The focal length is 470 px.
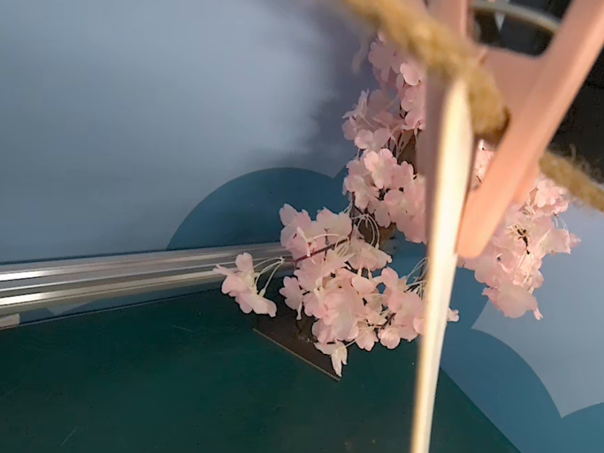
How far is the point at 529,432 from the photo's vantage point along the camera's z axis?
0.698 m

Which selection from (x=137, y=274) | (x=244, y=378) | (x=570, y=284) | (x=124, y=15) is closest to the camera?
(x=124, y=15)

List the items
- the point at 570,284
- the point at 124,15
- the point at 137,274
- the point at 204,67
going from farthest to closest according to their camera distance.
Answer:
1. the point at 570,284
2. the point at 137,274
3. the point at 204,67
4. the point at 124,15

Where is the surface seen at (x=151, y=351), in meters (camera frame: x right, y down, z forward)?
(-0.159, 0.133, 0.574)

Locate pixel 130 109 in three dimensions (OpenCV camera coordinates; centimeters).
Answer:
(-14.5, -9.6, 48.6)

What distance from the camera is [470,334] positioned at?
0.752 m

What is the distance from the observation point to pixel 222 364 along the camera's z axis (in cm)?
59.5

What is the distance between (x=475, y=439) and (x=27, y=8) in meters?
0.682

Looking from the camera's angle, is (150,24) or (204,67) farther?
(204,67)

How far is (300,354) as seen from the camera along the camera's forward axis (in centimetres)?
65.3

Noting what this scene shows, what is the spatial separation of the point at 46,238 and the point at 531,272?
0.456m

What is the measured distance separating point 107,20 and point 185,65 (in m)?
0.072

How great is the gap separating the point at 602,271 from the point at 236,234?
0.524m

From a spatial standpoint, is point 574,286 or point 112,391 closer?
point 112,391

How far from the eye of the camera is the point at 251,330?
2.162 feet

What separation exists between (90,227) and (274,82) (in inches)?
9.11

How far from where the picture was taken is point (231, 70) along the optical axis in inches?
20.03

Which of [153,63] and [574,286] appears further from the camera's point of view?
[574,286]

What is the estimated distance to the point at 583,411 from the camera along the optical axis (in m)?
0.647

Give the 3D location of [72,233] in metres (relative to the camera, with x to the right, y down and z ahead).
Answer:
(-0.216, 0.010, 0.536)

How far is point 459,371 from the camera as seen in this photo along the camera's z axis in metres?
0.766

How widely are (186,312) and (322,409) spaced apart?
20.5cm

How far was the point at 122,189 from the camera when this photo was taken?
0.535 metres
